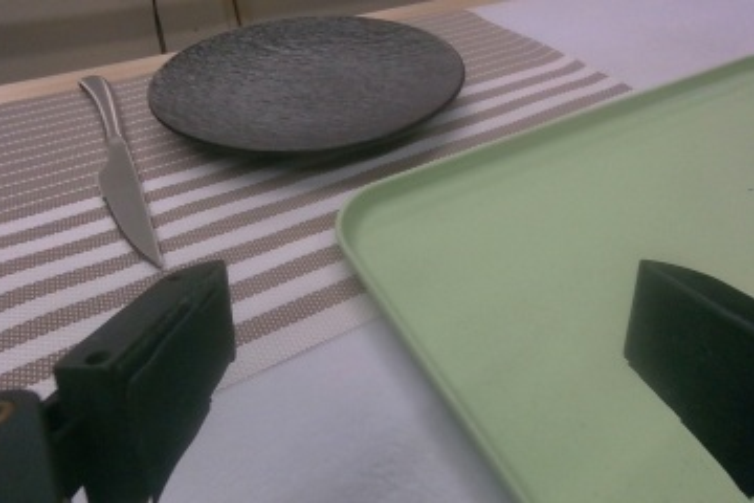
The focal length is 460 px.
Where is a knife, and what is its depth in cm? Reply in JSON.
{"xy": [118, 181], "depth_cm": 25.3}
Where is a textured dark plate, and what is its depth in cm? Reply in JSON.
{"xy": [302, 84], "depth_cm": 32.7}
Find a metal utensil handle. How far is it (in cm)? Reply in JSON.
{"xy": [93, 84], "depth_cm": 33.2}
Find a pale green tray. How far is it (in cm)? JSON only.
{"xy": [497, 242], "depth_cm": 21.7}
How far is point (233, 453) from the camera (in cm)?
15.2
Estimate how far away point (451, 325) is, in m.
0.184
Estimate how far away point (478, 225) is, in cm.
22.5
